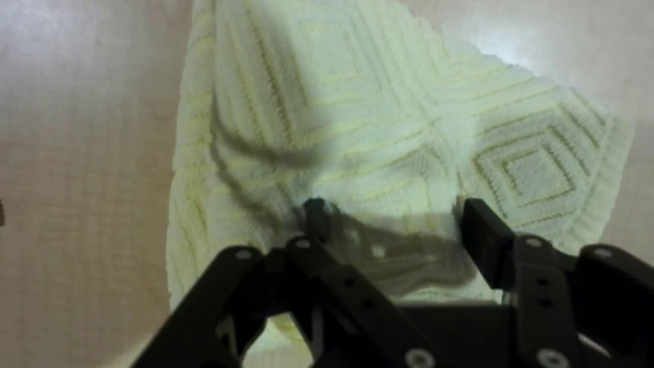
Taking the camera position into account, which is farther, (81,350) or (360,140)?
(81,350)

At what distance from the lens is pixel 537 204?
168 millimetres

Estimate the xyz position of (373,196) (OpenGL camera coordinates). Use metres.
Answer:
(0.019, -0.005, -0.158)

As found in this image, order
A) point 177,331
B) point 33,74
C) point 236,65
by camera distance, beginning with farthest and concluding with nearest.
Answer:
point 33,74, point 236,65, point 177,331

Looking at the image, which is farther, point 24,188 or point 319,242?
point 24,188

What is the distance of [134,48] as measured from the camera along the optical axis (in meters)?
0.189

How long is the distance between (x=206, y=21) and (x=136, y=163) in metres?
0.088

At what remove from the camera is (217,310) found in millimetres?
91

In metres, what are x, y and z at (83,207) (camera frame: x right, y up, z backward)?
(-0.135, -0.012, -0.206)

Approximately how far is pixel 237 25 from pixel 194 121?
46 millimetres

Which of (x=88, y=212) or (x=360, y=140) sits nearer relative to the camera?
(x=360, y=140)

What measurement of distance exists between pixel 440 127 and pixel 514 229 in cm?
5.8

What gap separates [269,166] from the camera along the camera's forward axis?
15.2cm

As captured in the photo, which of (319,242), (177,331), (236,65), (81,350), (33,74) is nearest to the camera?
(177,331)

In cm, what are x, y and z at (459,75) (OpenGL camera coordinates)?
(6.1, 5.1, -17.5)

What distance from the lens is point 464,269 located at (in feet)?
0.534

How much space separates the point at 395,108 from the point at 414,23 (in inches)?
1.71

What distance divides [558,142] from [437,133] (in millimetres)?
56

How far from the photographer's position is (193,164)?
16.7cm

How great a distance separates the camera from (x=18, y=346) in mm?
223

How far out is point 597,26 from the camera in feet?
0.667

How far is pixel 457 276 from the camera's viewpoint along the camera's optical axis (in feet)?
0.536

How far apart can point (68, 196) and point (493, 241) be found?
213 mm
